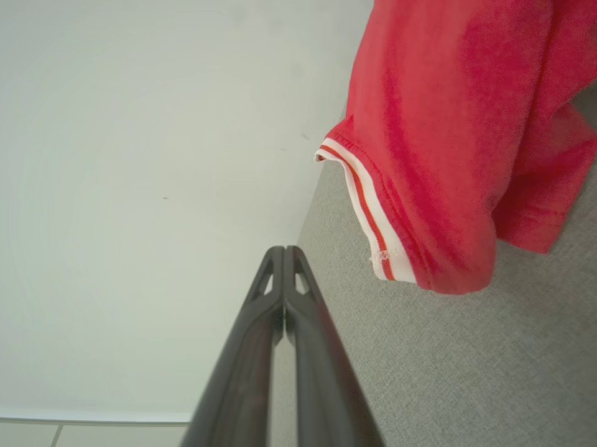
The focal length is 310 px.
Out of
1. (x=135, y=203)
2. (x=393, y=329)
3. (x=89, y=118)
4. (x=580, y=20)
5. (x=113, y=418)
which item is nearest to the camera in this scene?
(x=580, y=20)

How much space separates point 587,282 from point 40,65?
649mm

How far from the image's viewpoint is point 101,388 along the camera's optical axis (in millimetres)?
907

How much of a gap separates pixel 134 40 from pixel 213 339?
728 mm

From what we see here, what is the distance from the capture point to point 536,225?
11.4cm

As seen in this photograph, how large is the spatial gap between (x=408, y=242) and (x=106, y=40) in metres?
0.53

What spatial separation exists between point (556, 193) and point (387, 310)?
0.13 m

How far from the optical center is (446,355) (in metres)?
0.16

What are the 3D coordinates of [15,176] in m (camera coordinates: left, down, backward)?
(0.504, -0.084, -0.518)

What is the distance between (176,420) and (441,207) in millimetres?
1249

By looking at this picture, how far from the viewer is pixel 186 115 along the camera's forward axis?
0.51 metres

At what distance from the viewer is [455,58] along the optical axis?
9.5 cm

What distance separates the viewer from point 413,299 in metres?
0.19

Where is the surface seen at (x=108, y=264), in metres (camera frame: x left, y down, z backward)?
(0.415, 0.089, -0.654)

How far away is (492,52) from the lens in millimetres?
86

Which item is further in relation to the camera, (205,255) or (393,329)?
(205,255)

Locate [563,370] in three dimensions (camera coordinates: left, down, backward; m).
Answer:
(-0.099, 0.055, -0.111)

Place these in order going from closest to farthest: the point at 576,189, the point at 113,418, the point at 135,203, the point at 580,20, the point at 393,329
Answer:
the point at 580,20
the point at 576,189
the point at 393,329
the point at 135,203
the point at 113,418

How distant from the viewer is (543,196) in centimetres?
11.3

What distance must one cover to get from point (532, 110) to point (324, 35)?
46.4cm

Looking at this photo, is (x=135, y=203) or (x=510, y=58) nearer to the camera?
(x=510, y=58)

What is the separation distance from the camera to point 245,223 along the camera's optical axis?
0.65 meters

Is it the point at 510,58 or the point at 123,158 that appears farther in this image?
the point at 123,158
